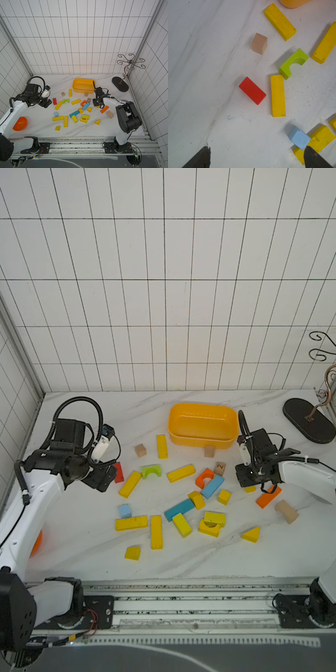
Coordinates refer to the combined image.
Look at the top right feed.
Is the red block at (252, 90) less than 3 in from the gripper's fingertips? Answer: no
